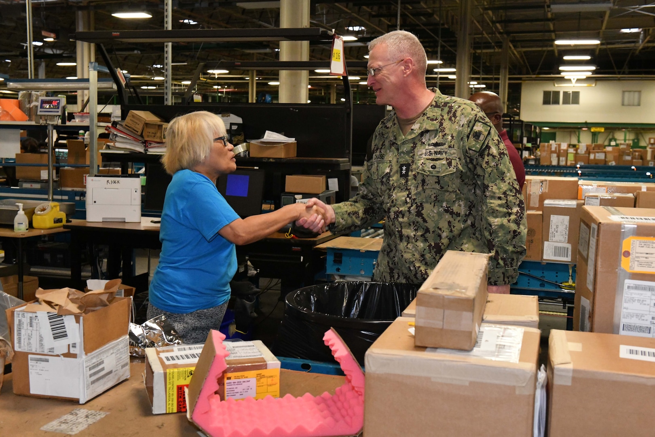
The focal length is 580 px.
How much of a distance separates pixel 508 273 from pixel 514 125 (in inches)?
488

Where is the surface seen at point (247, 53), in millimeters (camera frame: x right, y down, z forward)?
(-2454, -5075, 17875)

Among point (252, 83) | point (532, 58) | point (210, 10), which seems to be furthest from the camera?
point (532, 58)

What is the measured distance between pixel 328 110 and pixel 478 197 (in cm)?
261

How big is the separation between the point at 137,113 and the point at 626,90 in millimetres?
20992

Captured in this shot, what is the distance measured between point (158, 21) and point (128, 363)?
1404 centimetres

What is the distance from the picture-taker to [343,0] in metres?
10.2

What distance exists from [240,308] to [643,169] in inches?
397

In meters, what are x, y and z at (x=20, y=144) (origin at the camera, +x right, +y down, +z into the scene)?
(-4.01, -0.97, 7.61)

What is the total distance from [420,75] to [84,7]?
11.8m

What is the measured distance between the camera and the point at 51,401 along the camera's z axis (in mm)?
1456

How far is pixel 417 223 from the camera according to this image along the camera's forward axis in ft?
6.86

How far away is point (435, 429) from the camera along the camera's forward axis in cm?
97

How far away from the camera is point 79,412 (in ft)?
4.60

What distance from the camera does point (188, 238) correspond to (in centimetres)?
211

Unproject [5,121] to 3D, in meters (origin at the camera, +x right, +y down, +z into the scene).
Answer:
(-3.31, -0.99, 5.96)

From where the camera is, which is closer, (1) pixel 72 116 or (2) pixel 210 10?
(1) pixel 72 116

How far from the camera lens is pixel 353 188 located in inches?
212

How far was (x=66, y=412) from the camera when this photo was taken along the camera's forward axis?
4.60 ft

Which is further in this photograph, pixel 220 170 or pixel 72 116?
pixel 72 116

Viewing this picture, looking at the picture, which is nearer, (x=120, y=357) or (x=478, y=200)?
(x=120, y=357)

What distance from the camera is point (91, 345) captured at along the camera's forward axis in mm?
1461

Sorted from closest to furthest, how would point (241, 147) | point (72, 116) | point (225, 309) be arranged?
1. point (225, 309)
2. point (241, 147)
3. point (72, 116)
